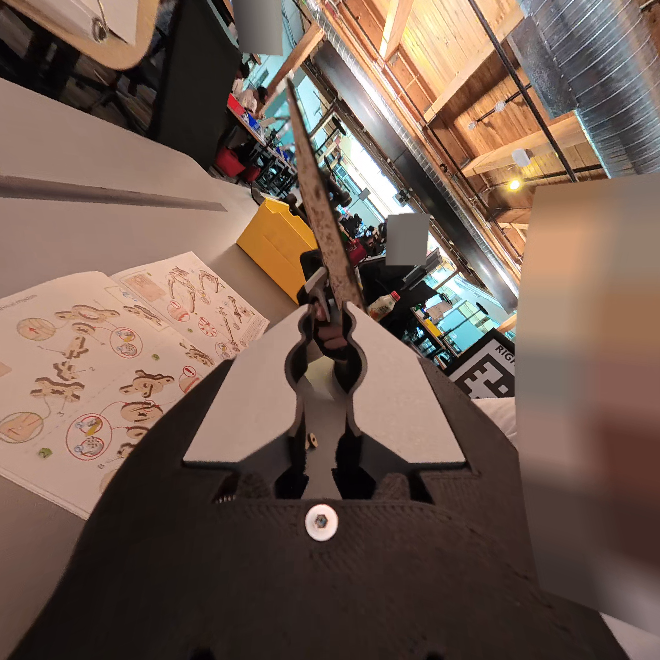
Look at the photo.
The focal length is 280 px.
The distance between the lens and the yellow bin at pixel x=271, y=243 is 521 mm.
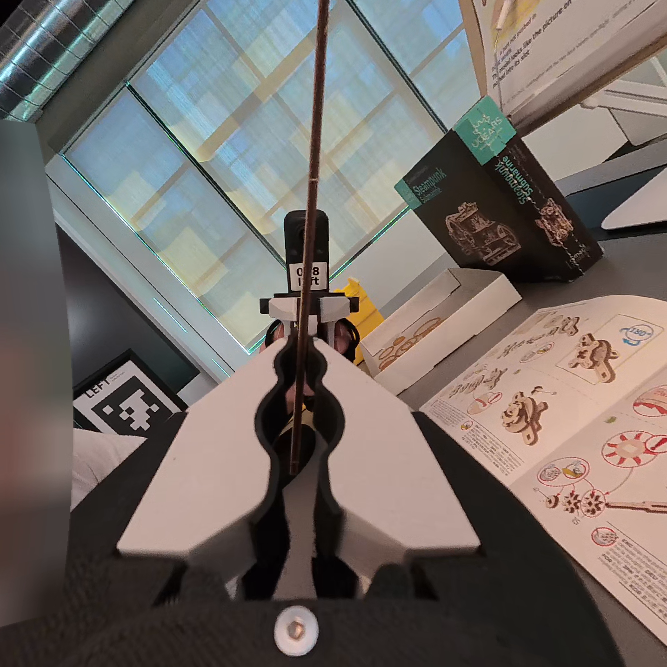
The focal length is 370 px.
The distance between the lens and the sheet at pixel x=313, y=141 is 127 mm.
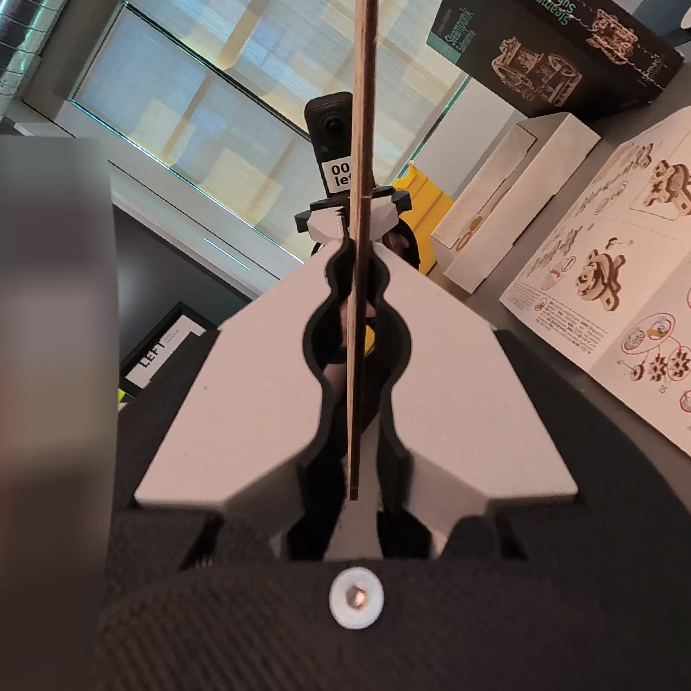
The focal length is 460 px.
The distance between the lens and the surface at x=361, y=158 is 116 mm.
